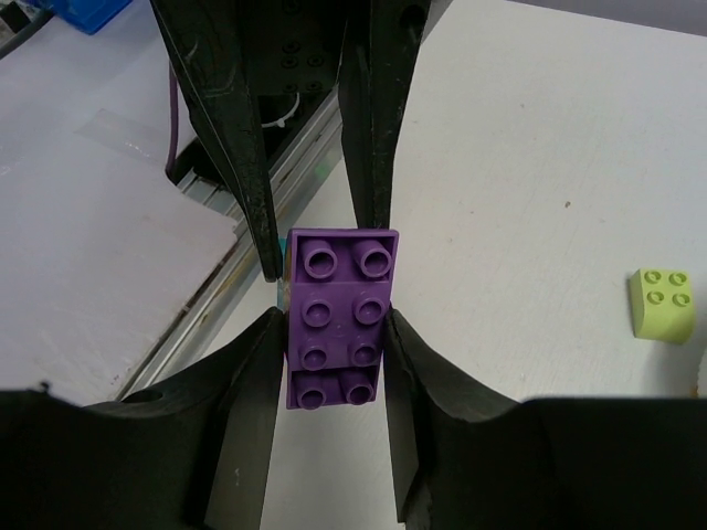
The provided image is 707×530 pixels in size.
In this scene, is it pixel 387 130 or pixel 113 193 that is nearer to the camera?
pixel 387 130

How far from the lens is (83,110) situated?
1.678 feet

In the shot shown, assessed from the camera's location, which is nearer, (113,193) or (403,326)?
(403,326)

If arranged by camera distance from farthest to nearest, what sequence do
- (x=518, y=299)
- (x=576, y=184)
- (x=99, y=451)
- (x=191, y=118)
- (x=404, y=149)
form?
(x=404, y=149) → (x=576, y=184) → (x=518, y=299) → (x=191, y=118) → (x=99, y=451)

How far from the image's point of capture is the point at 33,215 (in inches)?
17.45

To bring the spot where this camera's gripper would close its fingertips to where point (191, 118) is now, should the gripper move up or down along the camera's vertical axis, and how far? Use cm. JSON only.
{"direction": "up", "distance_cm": 7.6}

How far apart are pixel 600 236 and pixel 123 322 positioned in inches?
15.95

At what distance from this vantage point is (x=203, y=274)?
380 millimetres

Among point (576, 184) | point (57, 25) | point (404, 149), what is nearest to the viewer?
point (576, 184)

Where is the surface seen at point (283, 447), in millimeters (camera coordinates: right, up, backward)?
(-50, -126, -309)

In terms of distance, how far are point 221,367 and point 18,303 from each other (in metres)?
0.41

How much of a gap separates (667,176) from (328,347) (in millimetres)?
371

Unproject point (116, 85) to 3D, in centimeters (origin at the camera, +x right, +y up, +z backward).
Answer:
(-29.1, 22.8, -52.4)

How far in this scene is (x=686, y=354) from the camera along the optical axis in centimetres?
29.8

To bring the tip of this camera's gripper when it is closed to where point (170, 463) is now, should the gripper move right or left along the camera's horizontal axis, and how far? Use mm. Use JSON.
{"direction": "left", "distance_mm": 17}

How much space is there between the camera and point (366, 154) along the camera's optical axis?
141 millimetres

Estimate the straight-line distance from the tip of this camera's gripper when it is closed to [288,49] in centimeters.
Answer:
9.8

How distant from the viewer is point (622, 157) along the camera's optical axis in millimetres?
378

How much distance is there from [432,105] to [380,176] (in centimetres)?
33.7

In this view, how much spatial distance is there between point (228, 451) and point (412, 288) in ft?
0.93

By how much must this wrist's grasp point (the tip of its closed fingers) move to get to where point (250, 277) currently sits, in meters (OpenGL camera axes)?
(-0.087, 0.011, -0.240)

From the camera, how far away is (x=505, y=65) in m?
0.45

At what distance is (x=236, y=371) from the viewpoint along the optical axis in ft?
0.30

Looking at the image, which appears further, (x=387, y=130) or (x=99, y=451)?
(x=387, y=130)

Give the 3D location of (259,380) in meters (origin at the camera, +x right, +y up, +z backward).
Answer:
(-0.022, -0.025, -0.100)

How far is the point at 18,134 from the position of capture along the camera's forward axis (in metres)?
0.51

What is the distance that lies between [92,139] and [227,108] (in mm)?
460
